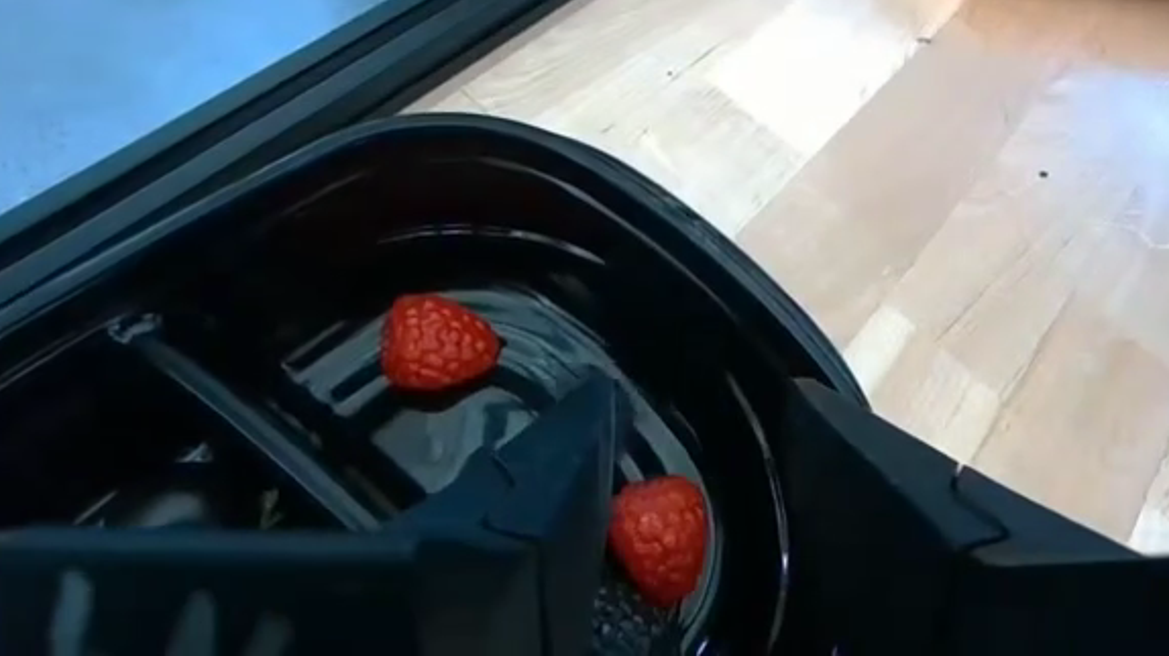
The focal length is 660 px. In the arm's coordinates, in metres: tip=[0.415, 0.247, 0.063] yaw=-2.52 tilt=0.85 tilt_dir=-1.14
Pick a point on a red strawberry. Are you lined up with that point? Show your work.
Red strawberry: pixel (658, 510)
Going straight down, the gripper lands at: (628, 474)
Error right in the image ~ 0.006 m
Error up in the image ~ -0.008 m
Image right, in the arm's axes = (cos(yaw), sin(yaw)) = (cos(-2.52), sin(-2.52)) = (-0.813, -0.582)
Image up, in the arm's axes = (-sin(yaw), cos(yaw)) = (0.582, -0.813)
Move = error right * image right + error up * image up = 0.006 * (-0.813, -0.582) + (-0.008) * (0.582, -0.813) = (-0.010, 0.003) m
New position = tip + move = (0.415, 0.247) + (-0.010, 0.003) = (0.405, 0.250) m
Length of the move = sqrt((-0.010)**2 + 0.003**2) = 0.010 m
Lined up (within 0.02 m)? 0.010 < 0.02, so yes
